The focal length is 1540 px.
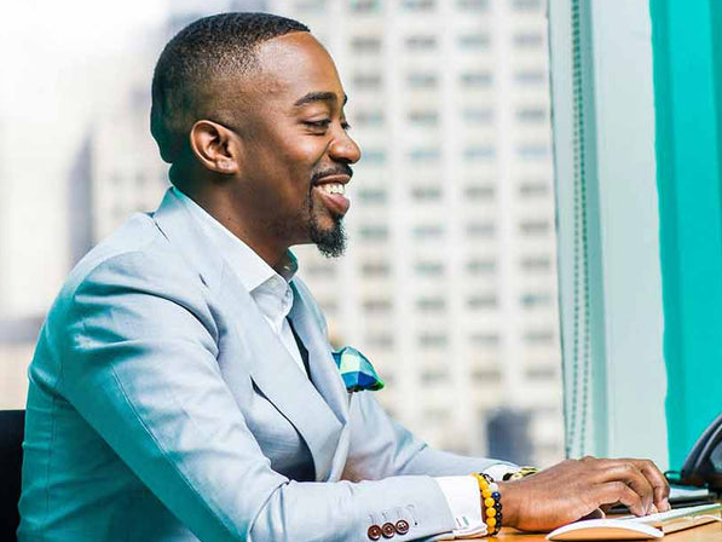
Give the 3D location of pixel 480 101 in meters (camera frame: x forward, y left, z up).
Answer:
(3.15, -0.24, 0.35)

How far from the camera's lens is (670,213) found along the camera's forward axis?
3.21m

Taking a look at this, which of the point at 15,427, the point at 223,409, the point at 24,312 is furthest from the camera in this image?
the point at 24,312

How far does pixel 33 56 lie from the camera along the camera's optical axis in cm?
291

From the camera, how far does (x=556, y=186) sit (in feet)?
10.5

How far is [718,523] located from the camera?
67.6 inches

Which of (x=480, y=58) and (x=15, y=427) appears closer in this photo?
(x=15, y=427)

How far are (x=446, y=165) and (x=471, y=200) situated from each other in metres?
0.09

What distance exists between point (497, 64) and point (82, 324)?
160cm

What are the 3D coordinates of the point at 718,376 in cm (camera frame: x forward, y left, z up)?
(318, -73, -22)

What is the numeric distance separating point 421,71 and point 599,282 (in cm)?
56

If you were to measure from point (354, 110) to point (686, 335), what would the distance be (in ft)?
2.71

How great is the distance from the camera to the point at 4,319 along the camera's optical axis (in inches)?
112

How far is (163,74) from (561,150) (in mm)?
1162

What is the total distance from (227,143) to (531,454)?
3.99 feet

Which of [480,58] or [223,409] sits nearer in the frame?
[223,409]

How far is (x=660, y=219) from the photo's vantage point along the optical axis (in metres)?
3.22

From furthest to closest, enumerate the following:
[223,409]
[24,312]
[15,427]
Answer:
[24,312], [15,427], [223,409]

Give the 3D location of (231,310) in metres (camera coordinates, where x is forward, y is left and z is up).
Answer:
(1.92, 0.16, -0.05)

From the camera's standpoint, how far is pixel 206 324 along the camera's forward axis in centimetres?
184

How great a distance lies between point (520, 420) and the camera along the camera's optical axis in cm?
312

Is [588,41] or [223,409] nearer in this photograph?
[223,409]

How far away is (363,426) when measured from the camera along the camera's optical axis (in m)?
2.35
